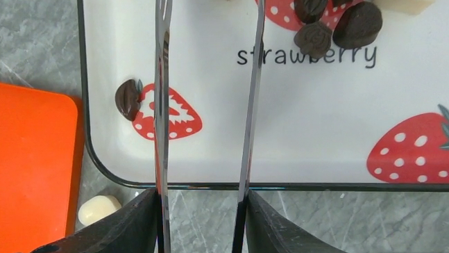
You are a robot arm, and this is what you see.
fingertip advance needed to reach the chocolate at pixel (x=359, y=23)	14 centimetres
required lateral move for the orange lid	left
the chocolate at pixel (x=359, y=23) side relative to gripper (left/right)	right
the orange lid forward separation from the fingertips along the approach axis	10 centimetres
